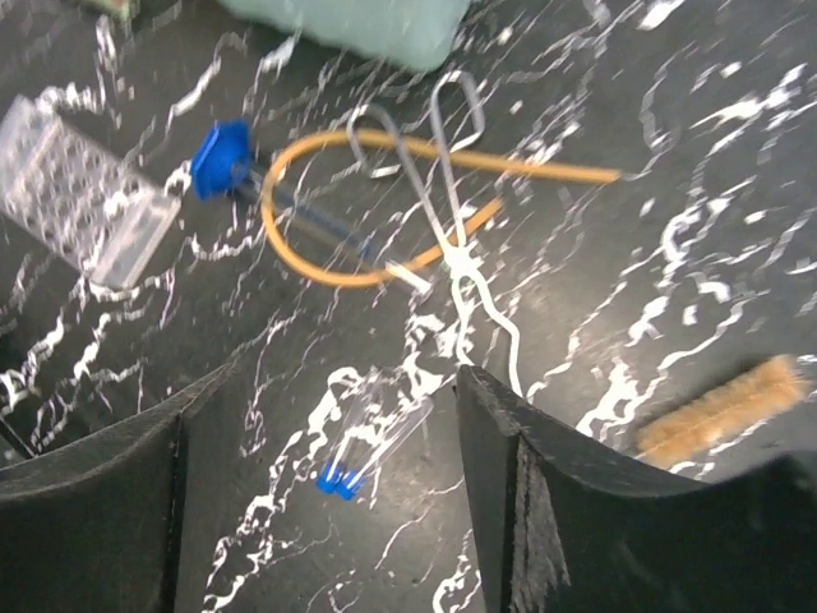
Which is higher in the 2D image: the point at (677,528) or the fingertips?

The fingertips

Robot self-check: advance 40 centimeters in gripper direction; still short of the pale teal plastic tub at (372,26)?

Nope

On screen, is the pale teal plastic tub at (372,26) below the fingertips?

Nope

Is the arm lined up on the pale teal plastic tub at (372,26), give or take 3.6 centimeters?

Yep

